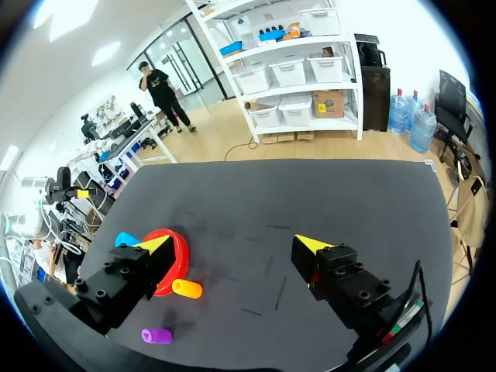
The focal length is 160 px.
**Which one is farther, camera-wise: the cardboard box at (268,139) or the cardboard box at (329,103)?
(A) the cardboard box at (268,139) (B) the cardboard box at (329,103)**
A

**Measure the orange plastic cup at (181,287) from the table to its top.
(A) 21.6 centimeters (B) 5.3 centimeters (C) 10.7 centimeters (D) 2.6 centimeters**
B

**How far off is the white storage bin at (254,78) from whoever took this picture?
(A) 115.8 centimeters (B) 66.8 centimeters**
A

